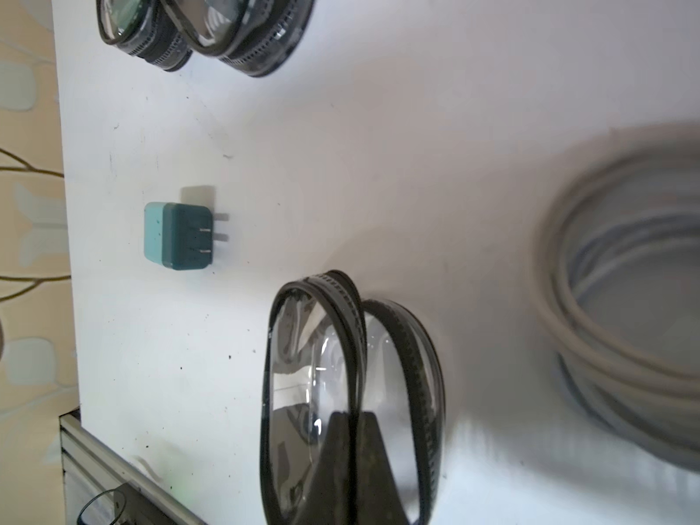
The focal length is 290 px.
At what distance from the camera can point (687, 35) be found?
3.08 inches

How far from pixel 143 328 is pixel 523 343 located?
30.6cm

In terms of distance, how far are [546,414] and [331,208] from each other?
0.12 metres

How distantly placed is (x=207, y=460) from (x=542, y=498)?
0.22 m

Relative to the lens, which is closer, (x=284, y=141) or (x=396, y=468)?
(x=396, y=468)

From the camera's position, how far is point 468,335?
114 millimetres

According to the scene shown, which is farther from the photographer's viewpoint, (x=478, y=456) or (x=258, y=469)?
(x=258, y=469)

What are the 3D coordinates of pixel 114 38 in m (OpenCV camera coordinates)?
(-0.155, -0.139, 0.195)

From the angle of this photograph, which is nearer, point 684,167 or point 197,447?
point 684,167

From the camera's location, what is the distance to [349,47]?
0.14m

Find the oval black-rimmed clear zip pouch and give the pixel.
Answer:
[311,364]

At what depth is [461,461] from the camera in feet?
0.39

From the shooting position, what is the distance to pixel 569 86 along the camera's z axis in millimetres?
93

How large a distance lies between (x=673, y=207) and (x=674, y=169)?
0.034ft

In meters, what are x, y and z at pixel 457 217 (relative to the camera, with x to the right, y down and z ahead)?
(0.042, -0.017, 0.114)

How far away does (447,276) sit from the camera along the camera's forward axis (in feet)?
0.39

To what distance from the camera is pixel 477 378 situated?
113mm

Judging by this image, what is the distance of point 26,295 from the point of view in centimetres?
39.0

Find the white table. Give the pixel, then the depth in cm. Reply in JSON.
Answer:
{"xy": [388, 182], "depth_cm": 12.9}
